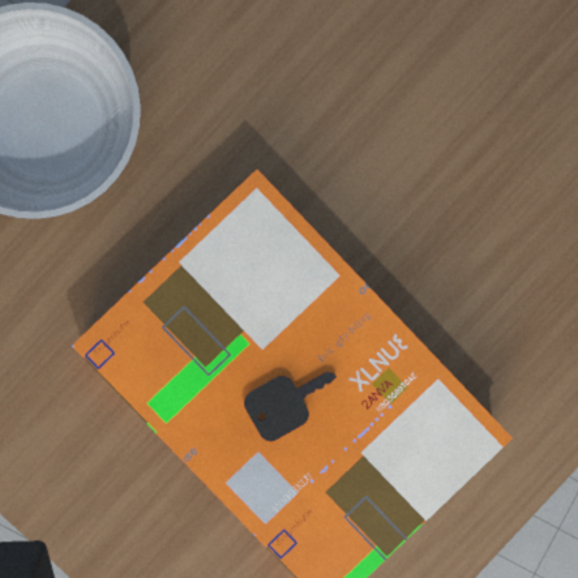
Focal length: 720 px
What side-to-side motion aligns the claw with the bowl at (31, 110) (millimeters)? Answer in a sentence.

Taken left-right from the claw, the bowl at (31, 110) is located 130 millimeters left.

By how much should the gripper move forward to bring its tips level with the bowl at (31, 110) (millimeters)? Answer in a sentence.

Along where the gripper points, the separation between its tips and the bowl at (31, 110) is 260 millimeters.

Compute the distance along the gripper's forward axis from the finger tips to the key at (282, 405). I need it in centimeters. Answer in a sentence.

Projected onto the approach axis, the distance from the fingertips to the key at (282, 405) comes to 17.8 centimeters.

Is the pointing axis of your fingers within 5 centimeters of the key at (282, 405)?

no

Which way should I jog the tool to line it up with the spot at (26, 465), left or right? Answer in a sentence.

To reach the spot at (26, 465), the hand has to go left.

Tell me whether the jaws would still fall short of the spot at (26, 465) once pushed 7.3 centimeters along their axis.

yes

